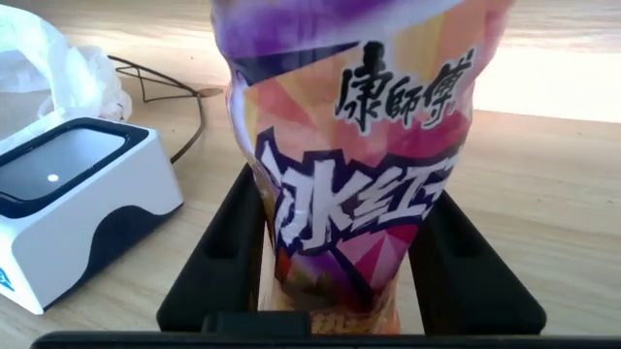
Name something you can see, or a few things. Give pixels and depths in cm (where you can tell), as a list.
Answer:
- label (354, 174)
- scanner (67, 209): 17.1 cm

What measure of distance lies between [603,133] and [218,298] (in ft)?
1.358

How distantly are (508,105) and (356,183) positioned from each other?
16.03 inches

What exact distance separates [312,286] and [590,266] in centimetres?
19.8

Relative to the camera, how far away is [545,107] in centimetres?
37.3

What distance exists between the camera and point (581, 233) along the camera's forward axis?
0.213 meters

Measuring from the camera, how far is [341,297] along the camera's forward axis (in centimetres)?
8.9

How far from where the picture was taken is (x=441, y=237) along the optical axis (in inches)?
3.39

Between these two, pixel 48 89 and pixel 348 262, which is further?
pixel 48 89

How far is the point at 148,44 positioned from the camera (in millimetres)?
548

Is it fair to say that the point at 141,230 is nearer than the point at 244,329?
No

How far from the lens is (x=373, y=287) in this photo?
0.089 meters

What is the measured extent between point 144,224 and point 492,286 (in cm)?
21.1

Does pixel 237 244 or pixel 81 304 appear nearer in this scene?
pixel 237 244

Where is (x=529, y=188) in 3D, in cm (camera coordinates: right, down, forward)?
(17.7, 1.0, 25.5)

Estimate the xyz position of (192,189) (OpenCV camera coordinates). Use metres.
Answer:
(-0.099, 0.011, 0.277)

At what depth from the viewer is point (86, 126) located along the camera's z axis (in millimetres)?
235

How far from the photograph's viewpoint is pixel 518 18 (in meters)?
0.345
